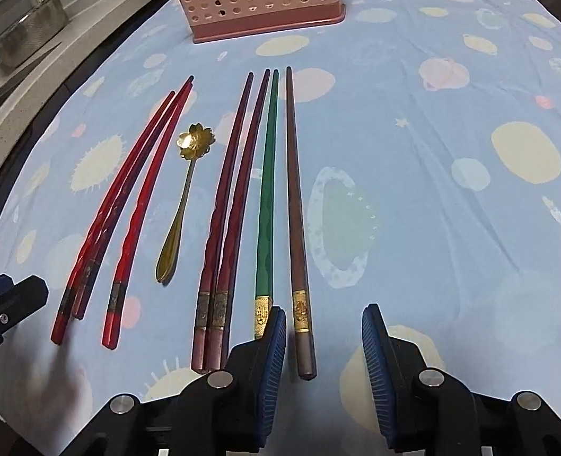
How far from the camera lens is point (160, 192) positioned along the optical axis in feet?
0.70

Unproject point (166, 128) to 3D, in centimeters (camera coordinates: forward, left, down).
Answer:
(25.3, 9.6, -8.2)

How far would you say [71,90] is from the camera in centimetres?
43.4

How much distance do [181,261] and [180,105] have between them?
158 mm

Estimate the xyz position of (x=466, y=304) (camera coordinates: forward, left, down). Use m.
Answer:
(0.127, -0.082, 0.034)

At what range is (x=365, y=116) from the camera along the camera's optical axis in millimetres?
205

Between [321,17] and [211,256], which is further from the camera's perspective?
[321,17]

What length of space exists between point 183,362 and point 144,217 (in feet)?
0.33

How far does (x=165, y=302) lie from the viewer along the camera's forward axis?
0.17m

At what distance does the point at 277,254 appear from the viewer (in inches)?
6.54

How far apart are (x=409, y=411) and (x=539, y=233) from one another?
0.431 feet

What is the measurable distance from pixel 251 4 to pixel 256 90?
5.42 inches

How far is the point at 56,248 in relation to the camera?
21.9cm

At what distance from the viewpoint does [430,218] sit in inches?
6.09

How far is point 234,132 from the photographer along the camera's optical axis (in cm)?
22.5

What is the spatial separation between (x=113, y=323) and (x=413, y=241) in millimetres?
169

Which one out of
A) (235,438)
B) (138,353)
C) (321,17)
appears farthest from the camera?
(321,17)

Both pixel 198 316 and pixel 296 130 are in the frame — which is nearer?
pixel 198 316

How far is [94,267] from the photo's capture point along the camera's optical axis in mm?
194

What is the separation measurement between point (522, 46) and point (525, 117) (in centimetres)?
13.0

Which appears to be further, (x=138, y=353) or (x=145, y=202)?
(x=145, y=202)

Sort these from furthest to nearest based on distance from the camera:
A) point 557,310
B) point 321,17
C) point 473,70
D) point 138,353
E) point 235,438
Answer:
point 321,17 > point 473,70 > point 138,353 > point 557,310 > point 235,438

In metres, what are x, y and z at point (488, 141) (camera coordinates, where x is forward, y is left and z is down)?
(0.171, -0.128, -0.056)
